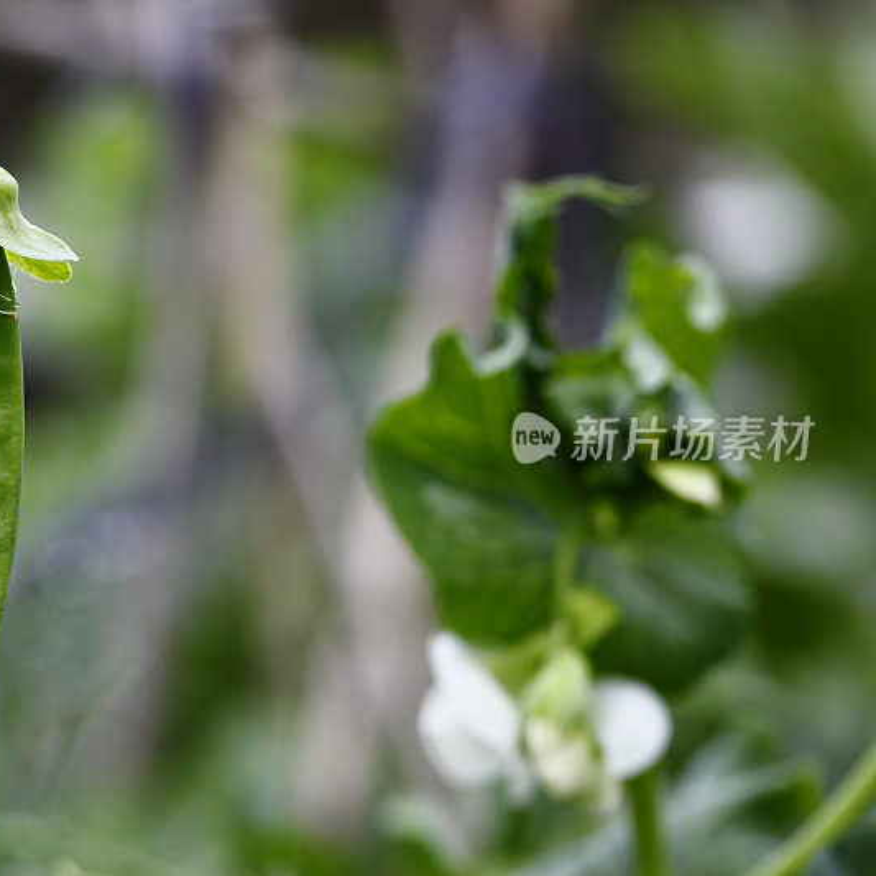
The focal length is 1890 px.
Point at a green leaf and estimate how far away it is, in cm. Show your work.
Position in the image: (470, 495)
Edges: (434, 344), (510, 640)
Size in pixels = sqrt((510 - 434)**2 + (640 - 344)**2) = 306 px
True size ~ 5.1 cm
Distance = focal length * true size / size in pixels = 1890 * 5.1 / 306 = 31.5 cm
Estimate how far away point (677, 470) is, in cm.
29.3
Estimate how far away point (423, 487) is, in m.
0.320
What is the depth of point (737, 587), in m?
0.321
